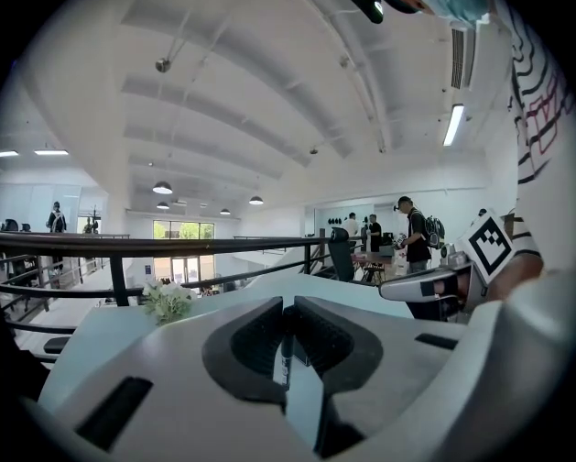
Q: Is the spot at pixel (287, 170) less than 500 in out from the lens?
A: yes
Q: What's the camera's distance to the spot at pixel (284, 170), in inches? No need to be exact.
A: 232 in
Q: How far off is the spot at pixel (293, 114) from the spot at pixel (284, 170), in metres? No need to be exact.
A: 3.18 m
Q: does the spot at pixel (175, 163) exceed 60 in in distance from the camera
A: yes
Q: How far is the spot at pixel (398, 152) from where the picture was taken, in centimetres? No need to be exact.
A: 319 cm
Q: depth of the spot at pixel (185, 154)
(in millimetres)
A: 3554 mm
